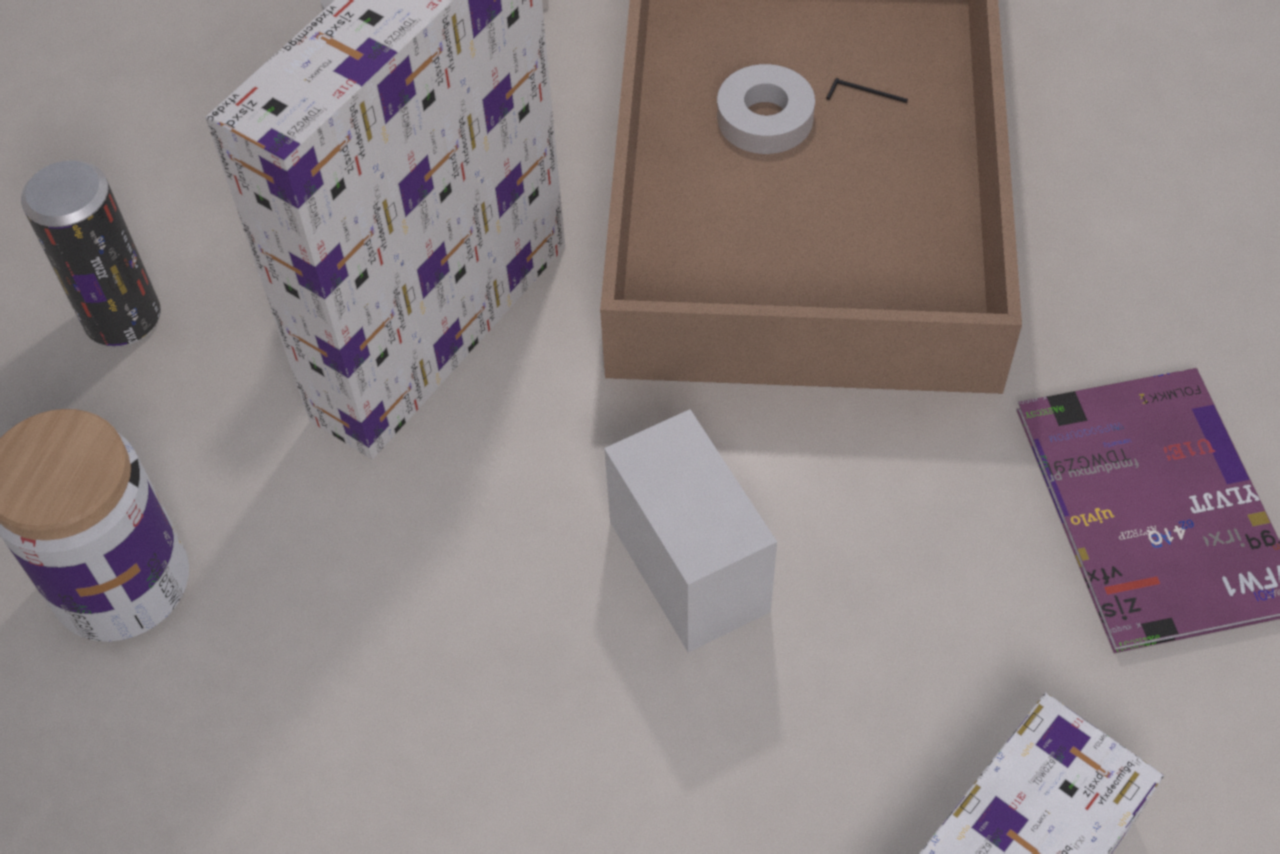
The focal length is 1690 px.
What's the camera's distance to the can @ (91, 252)?
1.052 m
Report the depth value at the surface at (129, 709).
0.992 m
Depth check: which is nearer the camera, the surface at (262, 315) or the box @ (394, 195)?
The box @ (394, 195)
Checking: how far is the block @ (690, 530) from my camera right now?
0.949 m
Estimate how far from the lens the surface at (924, 126) is.
1.224 m
Work out how far the surface at (467, 292) is from the camera's viewpoint.
1.081 m
Measure the straight-line distance from the can @ (91, 252) to the block @ (690, 530).
0.419 m
